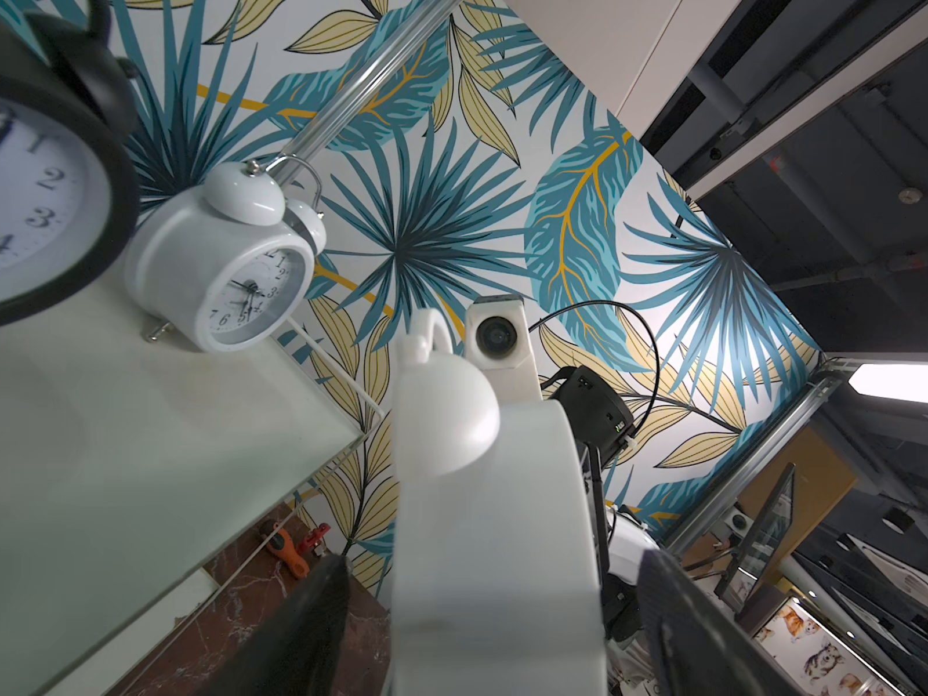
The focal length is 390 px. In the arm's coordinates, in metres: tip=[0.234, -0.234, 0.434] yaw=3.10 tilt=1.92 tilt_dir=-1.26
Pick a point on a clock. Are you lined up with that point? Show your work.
Clock: at (35, 170)
Spot straight below the gripper: below the picture
Error right in the picture ≈ -0.174 m
Error up in the picture ≈ 0.024 m
Picture right, in the arm's axes = (cos(yaw), sin(yaw)) = (cos(3.10), sin(3.10)) = (-0.999, 0.042)
Picture up, in the arm's axes = (-sin(yaw), cos(yaw)) = (-0.042, -0.999)
Move = error right * picture right + error up * picture up = -0.174 * (-0.999, 0.042) + 0.024 * (-0.042, -0.999) = (0.173, -0.031) m
Goal = tip + move = (0.234, -0.234) + (0.173, -0.031) = (0.407, -0.265) m
Length of the move = sqrt(0.173^2 + (-0.031)^2) = 0.176 m
Lined up (within 0.02 m)? 0.176 >= 0.02, so no
